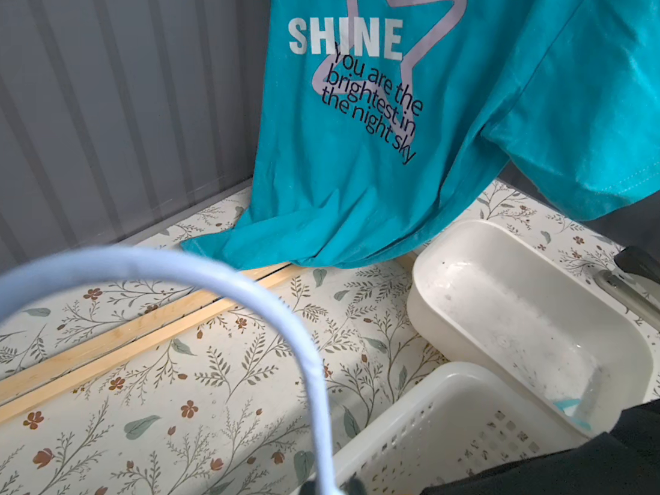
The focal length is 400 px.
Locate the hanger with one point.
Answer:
[127, 268]

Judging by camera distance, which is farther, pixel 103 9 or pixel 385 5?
pixel 103 9

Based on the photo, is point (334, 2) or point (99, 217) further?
point (99, 217)

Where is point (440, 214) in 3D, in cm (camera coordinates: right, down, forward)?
(10.9, -3.0, 40.0)

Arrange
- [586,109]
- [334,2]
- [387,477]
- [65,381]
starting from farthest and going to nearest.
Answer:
[334,2] > [65,381] > [387,477] > [586,109]

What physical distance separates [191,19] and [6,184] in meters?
0.27

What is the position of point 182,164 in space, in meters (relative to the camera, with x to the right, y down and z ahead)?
(-0.212, -0.109, 0.588)

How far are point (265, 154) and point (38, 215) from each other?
0.28 m

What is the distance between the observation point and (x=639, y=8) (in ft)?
0.81

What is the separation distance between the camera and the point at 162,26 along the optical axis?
47.7 centimetres

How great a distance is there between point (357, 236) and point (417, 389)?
0.19m

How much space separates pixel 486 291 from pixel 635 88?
0.29 metres

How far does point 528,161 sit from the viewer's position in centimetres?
31.2

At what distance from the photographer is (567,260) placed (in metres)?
0.58

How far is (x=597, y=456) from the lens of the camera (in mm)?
203

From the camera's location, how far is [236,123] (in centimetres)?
62.1

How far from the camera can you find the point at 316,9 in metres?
0.43

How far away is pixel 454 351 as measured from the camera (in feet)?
1.35
